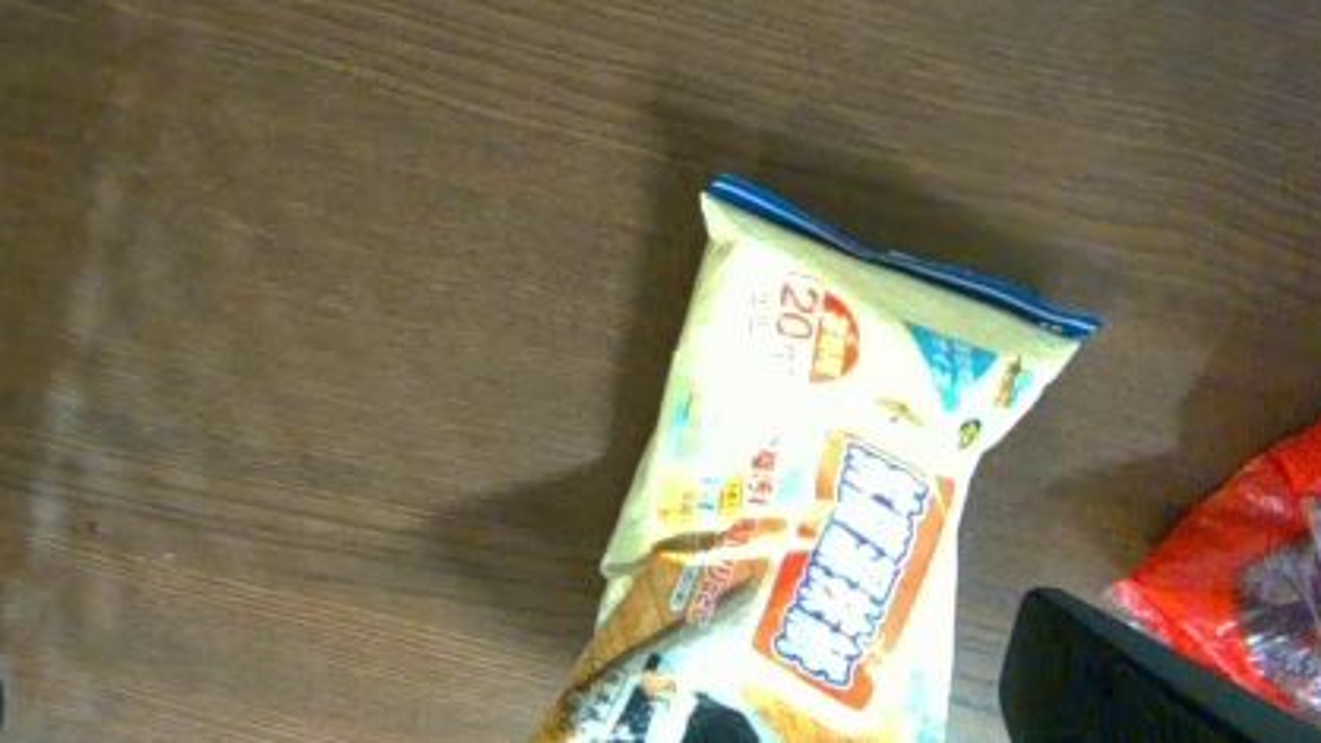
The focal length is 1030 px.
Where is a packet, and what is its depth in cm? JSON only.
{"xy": [741, 731], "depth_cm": 31.2}
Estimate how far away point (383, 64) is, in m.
0.349
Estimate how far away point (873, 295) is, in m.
0.311
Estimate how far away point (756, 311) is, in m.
0.321
